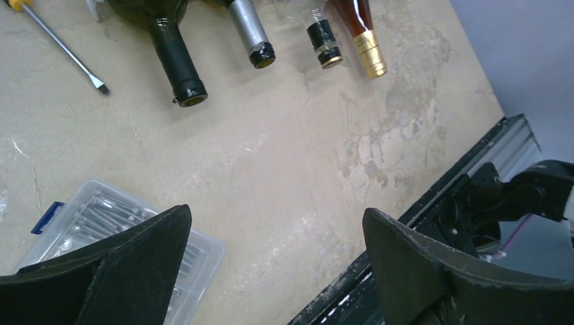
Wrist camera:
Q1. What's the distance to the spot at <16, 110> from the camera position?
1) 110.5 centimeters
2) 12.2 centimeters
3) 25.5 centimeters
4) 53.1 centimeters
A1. 3

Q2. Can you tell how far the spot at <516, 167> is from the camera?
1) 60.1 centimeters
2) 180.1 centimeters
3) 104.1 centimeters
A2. 1

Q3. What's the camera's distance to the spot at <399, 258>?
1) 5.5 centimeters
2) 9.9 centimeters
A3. 2

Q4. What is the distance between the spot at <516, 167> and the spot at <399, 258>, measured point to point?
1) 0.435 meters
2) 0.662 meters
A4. 2

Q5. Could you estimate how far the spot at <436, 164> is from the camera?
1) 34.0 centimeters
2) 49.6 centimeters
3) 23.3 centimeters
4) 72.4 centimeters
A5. 2

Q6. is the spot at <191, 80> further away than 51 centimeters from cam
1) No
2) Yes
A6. 1

